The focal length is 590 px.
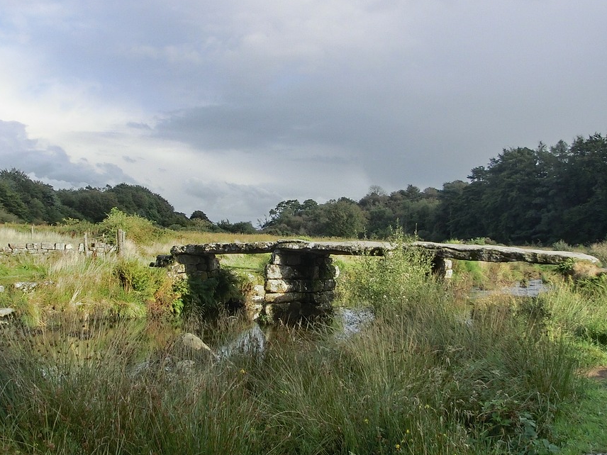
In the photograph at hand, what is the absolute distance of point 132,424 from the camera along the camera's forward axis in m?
3.25

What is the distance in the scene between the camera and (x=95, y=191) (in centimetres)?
5135

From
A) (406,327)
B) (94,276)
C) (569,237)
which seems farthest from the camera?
(569,237)

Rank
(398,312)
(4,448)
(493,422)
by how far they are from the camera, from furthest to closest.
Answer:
(398,312) → (493,422) → (4,448)

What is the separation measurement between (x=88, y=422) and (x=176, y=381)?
0.72 m

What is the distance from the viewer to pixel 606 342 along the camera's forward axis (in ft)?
26.2

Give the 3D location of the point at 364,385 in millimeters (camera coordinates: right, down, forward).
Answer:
(432, 1125, 4239)

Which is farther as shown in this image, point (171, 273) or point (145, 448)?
point (171, 273)

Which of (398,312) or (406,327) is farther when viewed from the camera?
(398,312)

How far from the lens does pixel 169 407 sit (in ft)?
10.8

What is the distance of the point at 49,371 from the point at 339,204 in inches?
1551

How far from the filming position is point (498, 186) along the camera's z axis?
41434mm

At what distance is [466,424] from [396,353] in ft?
2.55

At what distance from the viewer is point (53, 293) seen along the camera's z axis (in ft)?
43.6

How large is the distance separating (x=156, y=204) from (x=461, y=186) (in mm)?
26117

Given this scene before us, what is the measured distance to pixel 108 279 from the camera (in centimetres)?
1435

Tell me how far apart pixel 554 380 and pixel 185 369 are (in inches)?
122

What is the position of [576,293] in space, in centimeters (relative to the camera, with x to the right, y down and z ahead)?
(414, 101, 927)

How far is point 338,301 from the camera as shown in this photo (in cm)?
1619

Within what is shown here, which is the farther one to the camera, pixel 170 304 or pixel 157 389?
pixel 170 304

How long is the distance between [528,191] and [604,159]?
16.8 feet

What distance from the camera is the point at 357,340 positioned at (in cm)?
566

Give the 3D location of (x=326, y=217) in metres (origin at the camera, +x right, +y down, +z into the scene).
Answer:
(1.59, -0.66, 42.07)
